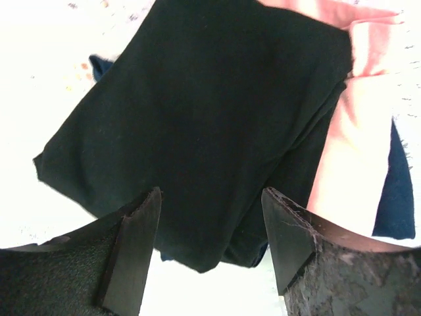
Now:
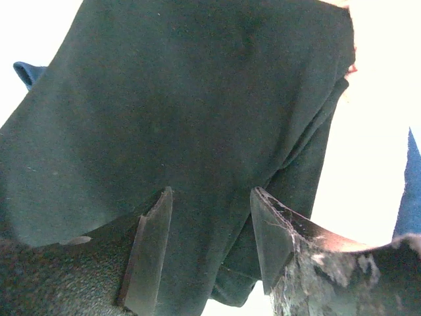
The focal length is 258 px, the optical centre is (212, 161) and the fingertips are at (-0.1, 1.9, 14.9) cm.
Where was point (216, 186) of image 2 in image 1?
[238, 159]
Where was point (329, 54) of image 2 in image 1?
[332, 63]
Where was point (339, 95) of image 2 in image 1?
[338, 94]
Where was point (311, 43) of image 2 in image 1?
[318, 54]
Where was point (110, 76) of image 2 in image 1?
[164, 69]
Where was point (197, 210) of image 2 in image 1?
[222, 178]
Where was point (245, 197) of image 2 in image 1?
[261, 172]
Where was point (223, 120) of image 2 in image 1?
[248, 107]
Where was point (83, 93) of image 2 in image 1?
[144, 78]
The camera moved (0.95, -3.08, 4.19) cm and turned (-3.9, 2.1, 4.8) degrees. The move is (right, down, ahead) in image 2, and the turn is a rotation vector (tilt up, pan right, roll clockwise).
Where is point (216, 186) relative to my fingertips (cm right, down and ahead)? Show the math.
In image 1: (238, 159)
Lens distortion: small
Corrected for the turn = (238, 159) rotated by (3.9, -2.1, -4.8) degrees = (228, 140)
Parallax in y = 140 - 186 = -46 px
Pixels from centre = 140 - 161 = -21 px
Depth = (focal length * move down - pixels from centre * move ahead) / parallax = (258 * (-3.08) - (-21) * 4.19) / (-46) = (-794.64 - (-87.99)) / (-46) = -706.65 / (-46) = 15.4 cm
Right of the camera = (x - centre x) * depth / focal length = (216 - 212) * 15.4 / 258 = 0.2 cm
Down from the camera = (y - centre y) * depth / focal length = (186 - 161) * 15.4 / 258 = 1.5 cm
Offset = (right, down, depth) - fingertips = (0.2, 1.5, 15.4) - (-0.1, 1.9, 14.9) = (0.3, -0.4, 0.5) cm
Is that point where the fingertips would close? maybe
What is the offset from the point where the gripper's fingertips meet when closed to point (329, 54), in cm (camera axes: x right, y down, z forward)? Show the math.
In image 1: (332, 63)
Lens distortion: small, but the point shifts too little to triangulate reliably
Depth by eye ~ 12.9 cm
Right of the camera = (x - centre x) * depth / focal length = (329 - 212) * 12.9 / 258 = 5.8 cm
Down from the camera = (y - centre y) * depth / focal length = (54 - 161) * 12.9 / 258 = -5.3 cm
Offset = (right, down, depth) - fingertips = (5.8, -5.3, 12.9) - (-0.1, 1.9, 14.9) = (5.9, -7.2, -2.0) cm
Is that point where the fingertips would close? no
